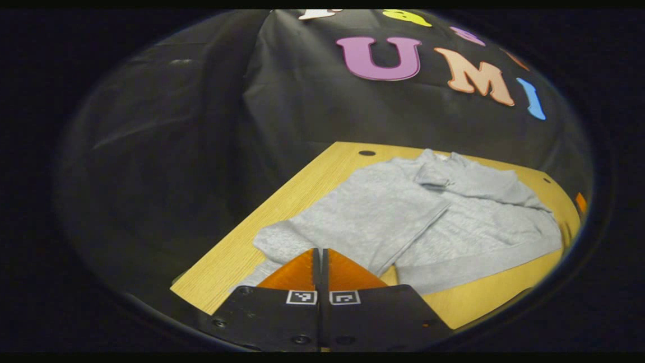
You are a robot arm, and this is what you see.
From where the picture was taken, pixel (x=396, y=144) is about 71cm away.
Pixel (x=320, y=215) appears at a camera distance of 30cm.
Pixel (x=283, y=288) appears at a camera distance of 8cm.
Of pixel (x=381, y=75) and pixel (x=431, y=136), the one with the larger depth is pixel (x=431, y=136).
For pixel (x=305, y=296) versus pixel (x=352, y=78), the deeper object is pixel (x=352, y=78).
